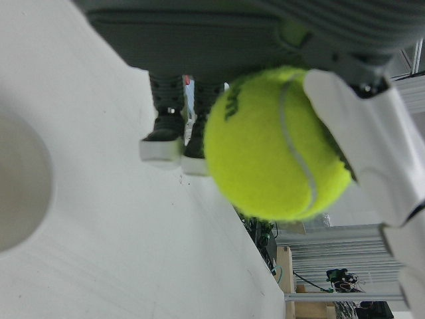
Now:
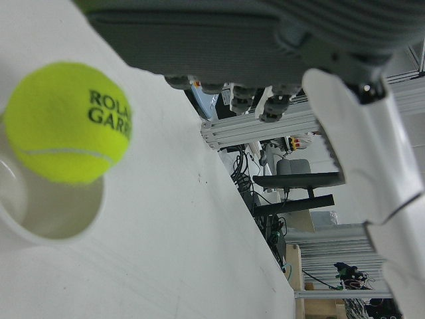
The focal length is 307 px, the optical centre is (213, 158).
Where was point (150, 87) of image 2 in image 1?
[127, 85]
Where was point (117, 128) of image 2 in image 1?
moved
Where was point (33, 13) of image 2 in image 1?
out of view
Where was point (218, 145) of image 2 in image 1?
hidden
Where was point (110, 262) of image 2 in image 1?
[75, 267]
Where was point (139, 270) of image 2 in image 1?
[110, 275]
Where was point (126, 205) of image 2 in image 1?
[96, 207]
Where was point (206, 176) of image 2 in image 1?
[189, 177]
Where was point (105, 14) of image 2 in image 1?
on the gripper
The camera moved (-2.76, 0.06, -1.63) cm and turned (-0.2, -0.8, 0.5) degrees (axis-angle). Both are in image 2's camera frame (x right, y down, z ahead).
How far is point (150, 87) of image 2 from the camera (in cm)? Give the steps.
Match in image 1: (127, 85)
Lens distortion: small
Corrected for the turn = (127, 85) rotated by (0.2, 0.8, -0.5) degrees = (131, 85)
Parallax in x = 131 - 150 = -19 px
Pixels from centre = 131 - 213 = -82 px
Depth = (focal length * move right - pixels from centre * move ahead) / parallax = (307 * (-2.76) - (-82) * (-1.63)) / (-19) = (-847.32 - 133.66) / (-19) = -980.98 / (-19) = 51.6 cm
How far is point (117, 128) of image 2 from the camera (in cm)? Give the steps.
Match in image 1: it moved, so can't triangulate
Estimated depth ~ 18.0 cm
